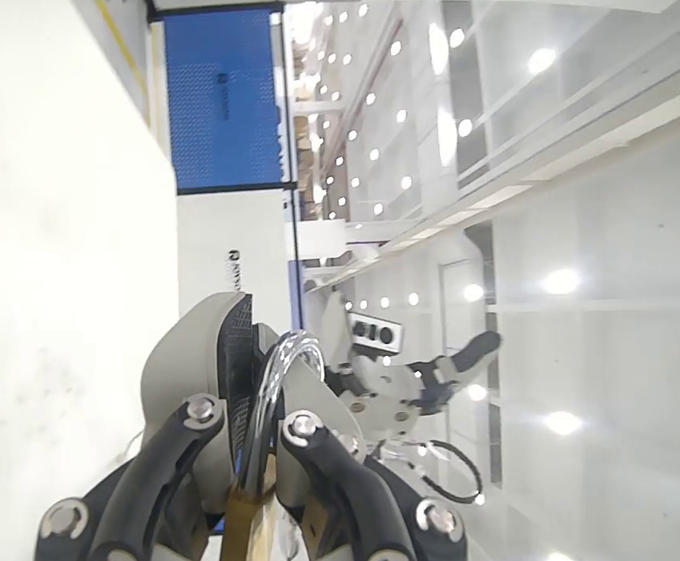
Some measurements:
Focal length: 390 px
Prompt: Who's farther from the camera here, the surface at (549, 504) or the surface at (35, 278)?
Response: the surface at (549, 504)

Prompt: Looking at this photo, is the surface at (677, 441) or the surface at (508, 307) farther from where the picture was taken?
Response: the surface at (508, 307)

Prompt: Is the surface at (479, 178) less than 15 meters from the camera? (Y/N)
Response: Y

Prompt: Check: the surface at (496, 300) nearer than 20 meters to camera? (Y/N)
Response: Y

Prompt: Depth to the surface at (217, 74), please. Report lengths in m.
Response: roughly 3.23 meters

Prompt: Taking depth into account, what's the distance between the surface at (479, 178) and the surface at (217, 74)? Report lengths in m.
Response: roughly 5.09 meters

